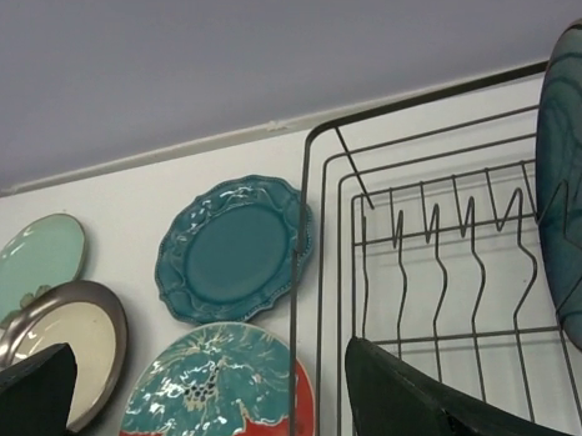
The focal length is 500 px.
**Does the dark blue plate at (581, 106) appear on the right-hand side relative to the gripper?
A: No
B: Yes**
B

